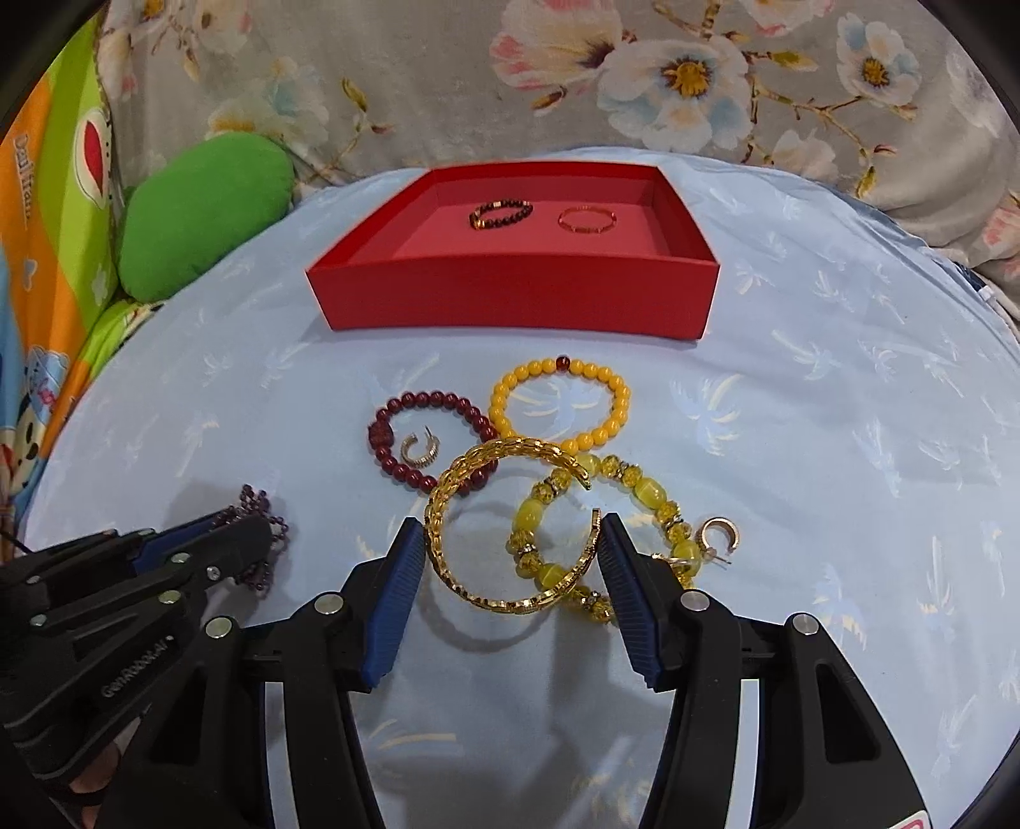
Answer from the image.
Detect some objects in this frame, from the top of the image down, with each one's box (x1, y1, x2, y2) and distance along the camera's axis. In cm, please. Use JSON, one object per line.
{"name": "red box", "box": [307, 161, 719, 339], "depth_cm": 19.4}
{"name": "orange bead bracelet", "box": [488, 355, 630, 455], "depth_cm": 16.7}
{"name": "dark red bead bracelet", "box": [368, 390, 498, 496], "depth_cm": 18.1}
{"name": "yellow bead bracelet", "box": [506, 453, 739, 623], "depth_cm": 13.1}

